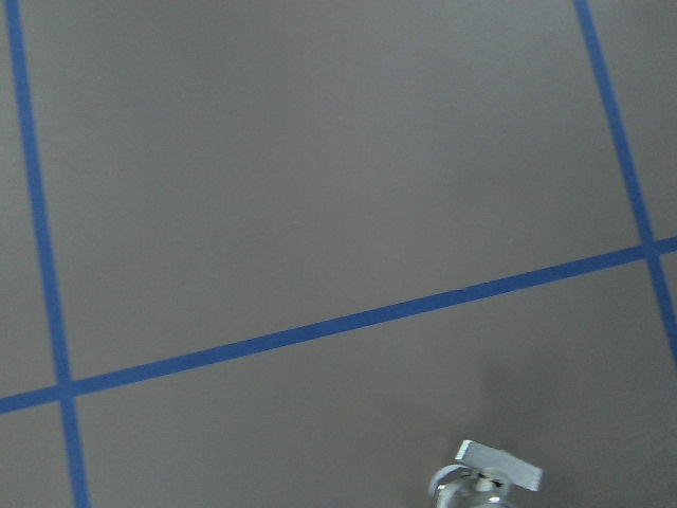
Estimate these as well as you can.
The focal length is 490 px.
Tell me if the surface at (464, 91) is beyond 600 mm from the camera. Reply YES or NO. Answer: NO
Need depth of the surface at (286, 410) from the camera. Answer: Roughly 333 mm from the viewpoint.
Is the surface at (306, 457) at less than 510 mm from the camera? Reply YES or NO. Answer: YES
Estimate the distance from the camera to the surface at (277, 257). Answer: Maybe 343 mm.
